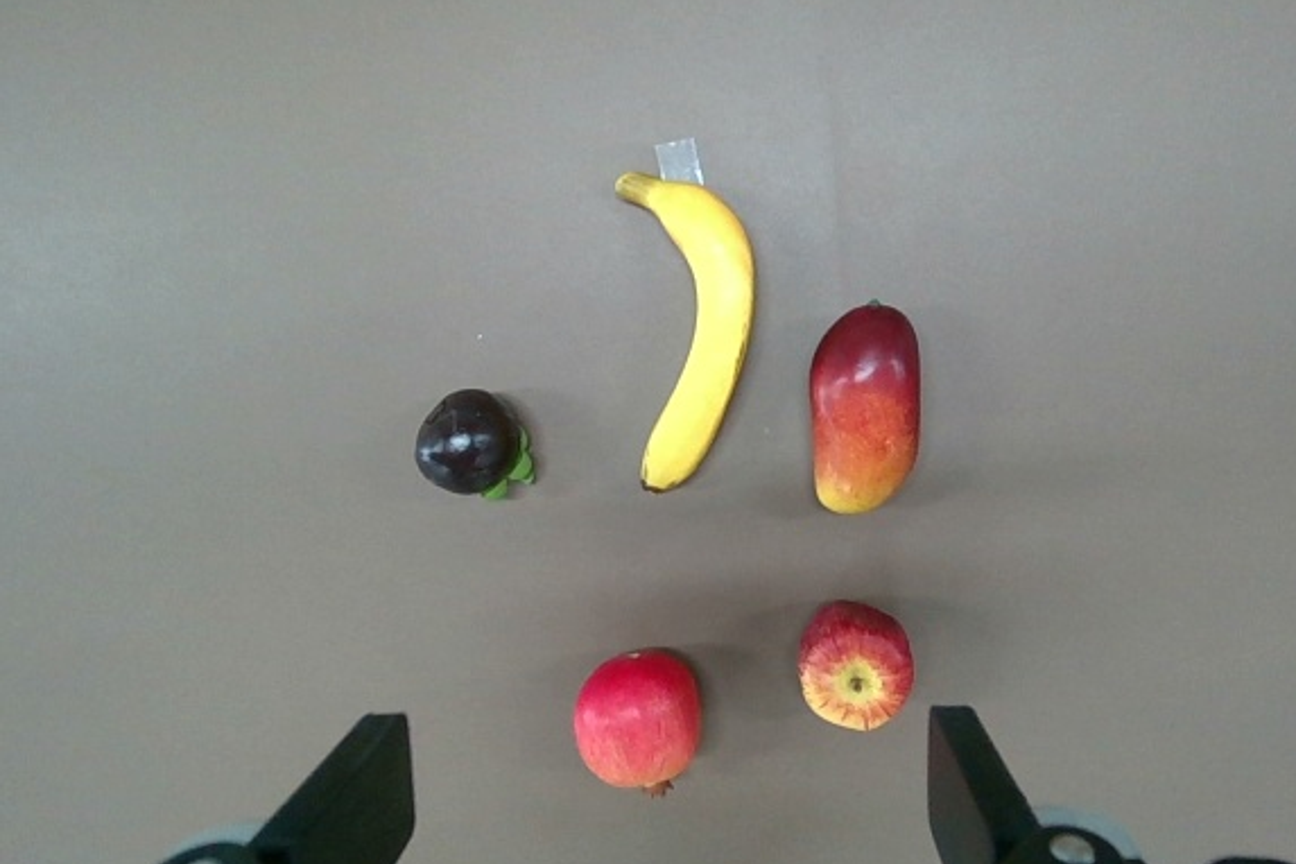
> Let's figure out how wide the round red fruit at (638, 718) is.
0.076 m wide.
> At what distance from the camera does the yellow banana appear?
I'd say 0.508 m.
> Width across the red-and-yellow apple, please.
I'd say 0.066 m.
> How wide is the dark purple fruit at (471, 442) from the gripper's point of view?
It's about 0.058 m across.
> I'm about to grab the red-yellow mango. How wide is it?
roughly 0.061 m
